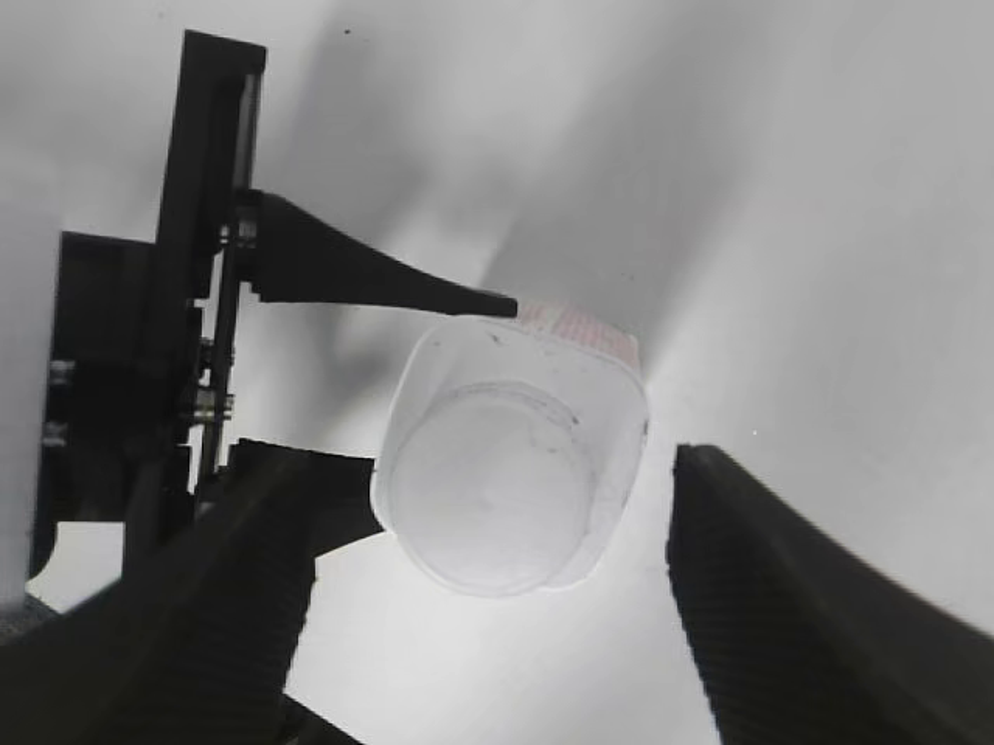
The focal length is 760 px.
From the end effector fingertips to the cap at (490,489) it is 0.027 m.
